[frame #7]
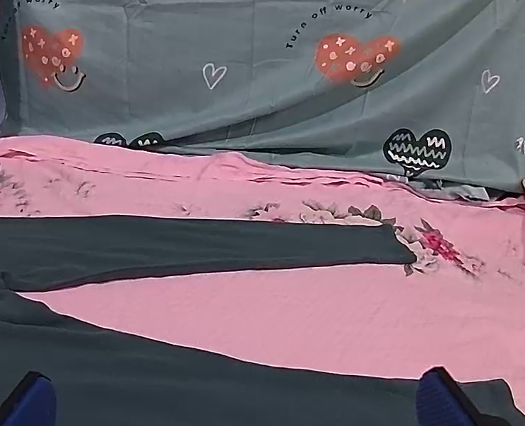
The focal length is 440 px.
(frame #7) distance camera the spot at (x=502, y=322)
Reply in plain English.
The spot at (x=502, y=322) appears at a camera distance of 0.475 m.

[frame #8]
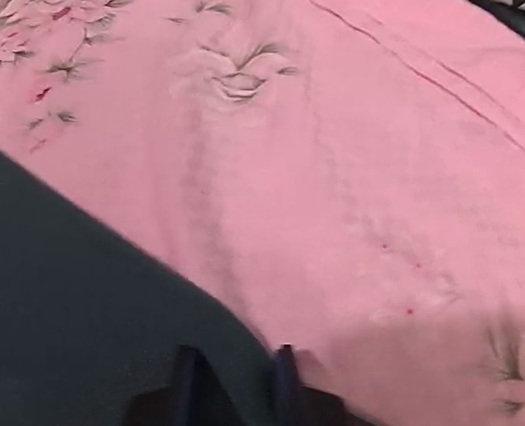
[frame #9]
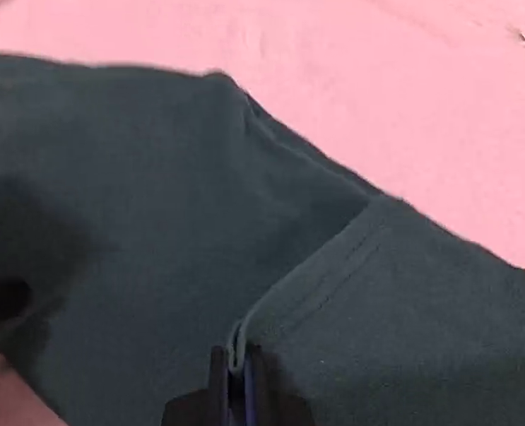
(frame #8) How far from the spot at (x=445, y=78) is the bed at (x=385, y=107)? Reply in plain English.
Measured point to point, the bed at (x=385, y=107) and the spot at (x=445, y=78) are 0.051 m apart.

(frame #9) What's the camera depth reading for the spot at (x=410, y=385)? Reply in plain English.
The depth of the spot at (x=410, y=385) is 0.134 m.

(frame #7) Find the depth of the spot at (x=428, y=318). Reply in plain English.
Along the camera's viewing axis, the spot at (x=428, y=318) is 0.458 m out.

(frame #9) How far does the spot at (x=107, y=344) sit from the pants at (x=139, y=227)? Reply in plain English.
The 3D distance between the pants at (x=139, y=227) and the spot at (x=107, y=344) comes to 0.058 m.

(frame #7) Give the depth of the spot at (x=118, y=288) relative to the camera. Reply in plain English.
The picture puts the spot at (x=118, y=288) at a depth of 0.440 m.

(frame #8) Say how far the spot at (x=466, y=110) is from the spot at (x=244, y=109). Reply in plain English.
distance from the spot at (x=466, y=110) to the spot at (x=244, y=109) is roughly 0.116 m

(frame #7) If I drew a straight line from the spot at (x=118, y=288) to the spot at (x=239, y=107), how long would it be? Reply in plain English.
The direct distance between the spot at (x=118, y=288) and the spot at (x=239, y=107) works out to 0.481 m.

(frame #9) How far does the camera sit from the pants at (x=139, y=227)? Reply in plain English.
The distance from the camera to the pants at (x=139, y=227) is 0.192 m.

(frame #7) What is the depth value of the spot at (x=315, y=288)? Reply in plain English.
The spot at (x=315, y=288) appears at a camera distance of 0.485 m.

